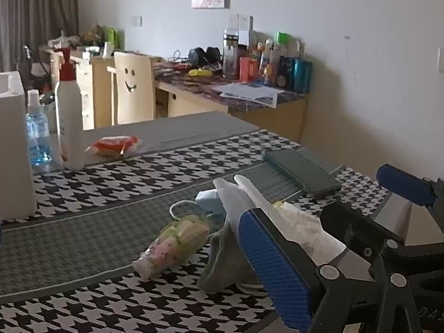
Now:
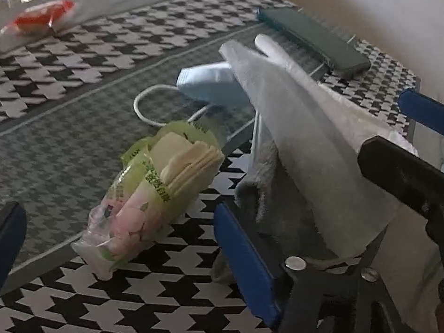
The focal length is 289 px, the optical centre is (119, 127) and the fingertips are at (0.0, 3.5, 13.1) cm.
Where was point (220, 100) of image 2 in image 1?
[218, 210]
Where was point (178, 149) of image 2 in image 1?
[188, 225]
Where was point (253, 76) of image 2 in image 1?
[226, 196]
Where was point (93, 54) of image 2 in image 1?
[148, 177]
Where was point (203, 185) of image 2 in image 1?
[198, 244]
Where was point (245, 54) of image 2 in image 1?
[224, 184]
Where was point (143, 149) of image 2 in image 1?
[172, 226]
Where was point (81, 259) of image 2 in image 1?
[133, 273]
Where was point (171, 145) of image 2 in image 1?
[185, 224]
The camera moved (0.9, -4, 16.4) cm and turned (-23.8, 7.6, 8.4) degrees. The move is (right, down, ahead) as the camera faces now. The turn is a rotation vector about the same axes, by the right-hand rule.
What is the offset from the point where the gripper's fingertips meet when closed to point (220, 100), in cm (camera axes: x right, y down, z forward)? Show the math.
Match in image 1: (218, 210)
Lens distortion: too large to triangulate
Depth by eye ≈ 20.8 cm
Right of the camera ≈ 7.7 cm
Down from the camera ≈ -2.0 cm
Offset = (right, down, depth) - fingertips = (7.7, -2.0, 20.8) - (0.0, 3.5, 13.1) = (7.7, -5.5, 7.7) cm
Is that point where the fingertips would close? no
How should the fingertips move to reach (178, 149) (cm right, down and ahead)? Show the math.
Match in image 1: (188, 225)
Lens distortion: too large to triangulate
Depth by eye ≈ 13.3 cm
Right of the camera = (x - centre x) × depth / focal length = (178 - 119) × 13.3 / 289 = 2.7 cm
Down from the camera = (y - centre y) × depth / focal length = (149 - 127) × 13.3 / 289 = 1.0 cm
Offset = (right, down, depth) - fingertips = (2.7, 1.0, 13.3) - (0.0, 3.5, 13.1) = (2.7, -2.5, 0.2) cm
Is that point where the fingertips would close? no
